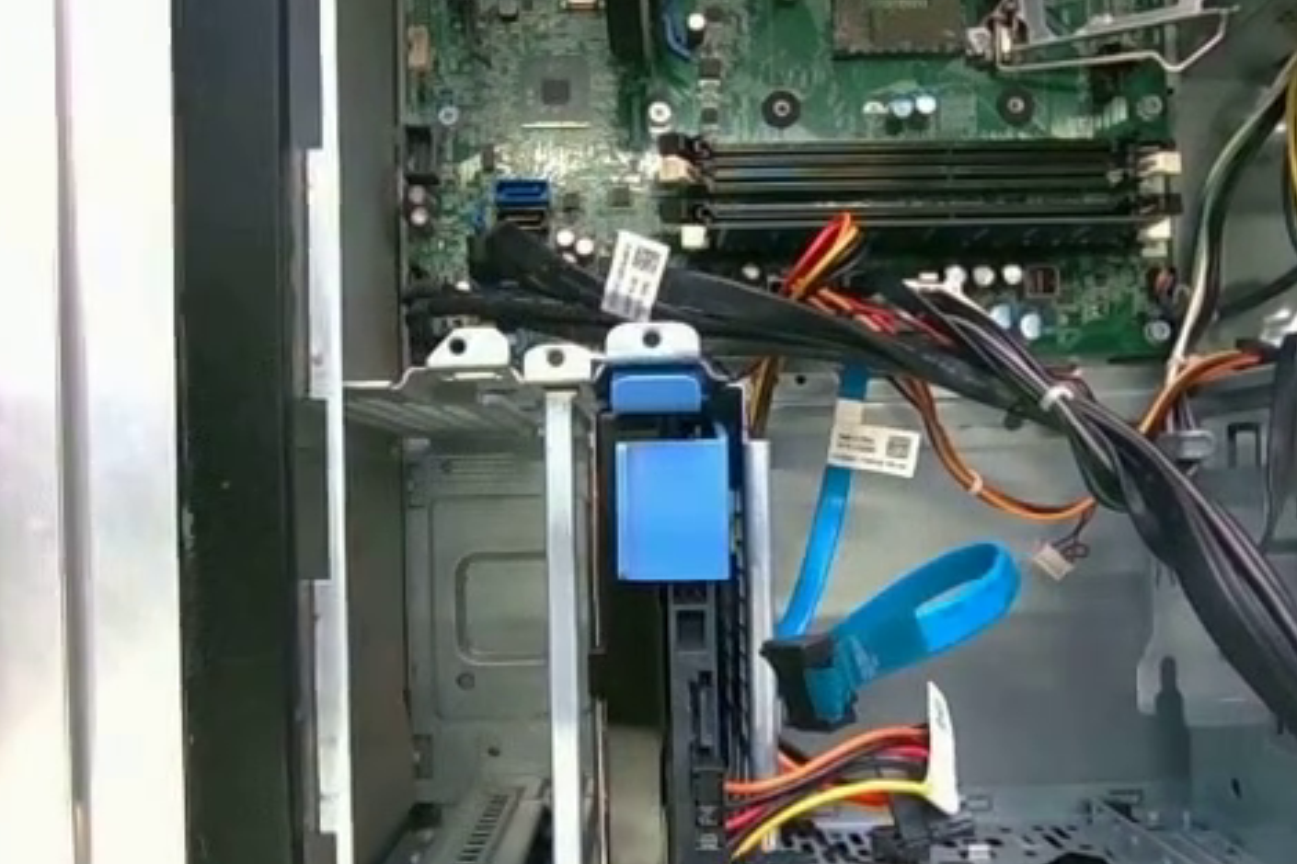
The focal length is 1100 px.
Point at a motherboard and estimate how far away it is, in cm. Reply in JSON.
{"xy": [713, 28], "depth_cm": 34.7}
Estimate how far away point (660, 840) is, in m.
0.209
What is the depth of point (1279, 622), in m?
0.246
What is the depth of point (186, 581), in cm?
18.7
